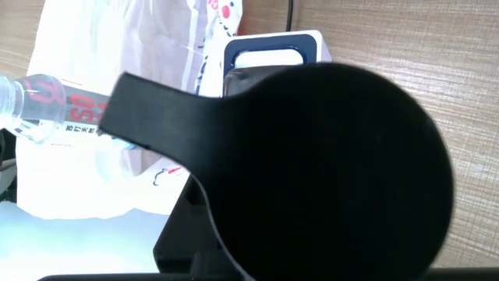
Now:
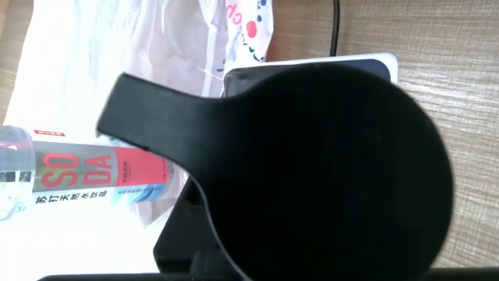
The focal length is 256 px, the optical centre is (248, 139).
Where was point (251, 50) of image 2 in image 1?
[225, 28]
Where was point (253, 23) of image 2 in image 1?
[226, 7]
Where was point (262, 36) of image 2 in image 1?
[234, 17]
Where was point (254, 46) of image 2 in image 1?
[228, 25]
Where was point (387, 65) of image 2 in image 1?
[316, 37]
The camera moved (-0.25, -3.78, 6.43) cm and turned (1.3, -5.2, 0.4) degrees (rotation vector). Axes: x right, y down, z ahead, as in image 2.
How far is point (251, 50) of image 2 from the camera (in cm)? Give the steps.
Same point in image 1: (225, 28)
Lens distortion: small
Without the rotation = (225, 28) rotated by (-1.3, 5.2, -0.4) degrees = (248, 35)
Shift in y = 35 - 50 = -15 px
Pixels from centre = 35 - 139 = -104 px
Depth = (focal length * move down - pixels from centre * move ahead) / shift = (256 * (-3.78) - (-104) * 6.43) / (-15) = (-967.68 - (-668.72)) / (-15) = -298.96 / (-15) = 19.9 cm
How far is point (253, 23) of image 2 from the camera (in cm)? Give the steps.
Same point in image 1: (226, 7)
Lens distortion: small
Without the rotation = (226, 7) rotated by (-1.3, 5.2, -0.4) degrees = (249, 15)
Shift in y = 15 - 23 = -8 px, too small to triangulate
Depth ≈ 20.1 cm
